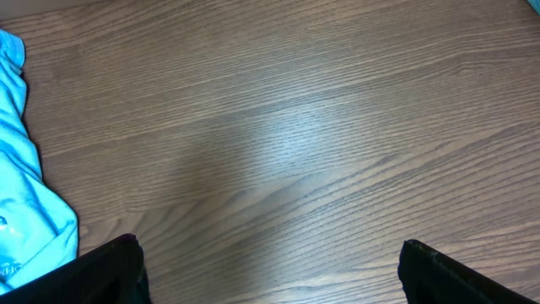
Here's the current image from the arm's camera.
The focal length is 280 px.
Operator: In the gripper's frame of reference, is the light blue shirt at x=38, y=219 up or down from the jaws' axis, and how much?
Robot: 4.7 inches down.
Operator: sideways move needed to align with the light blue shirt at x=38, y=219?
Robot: 9.8 inches left.
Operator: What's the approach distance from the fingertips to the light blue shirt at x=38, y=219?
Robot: 6.2 inches.
